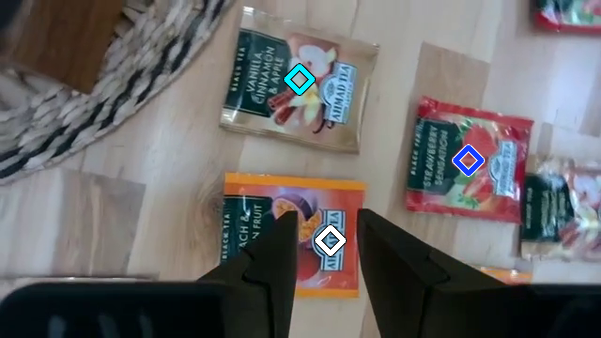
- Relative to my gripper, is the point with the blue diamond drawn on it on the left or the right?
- right
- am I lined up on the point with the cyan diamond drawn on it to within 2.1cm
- no
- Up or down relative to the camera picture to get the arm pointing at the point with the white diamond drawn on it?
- down
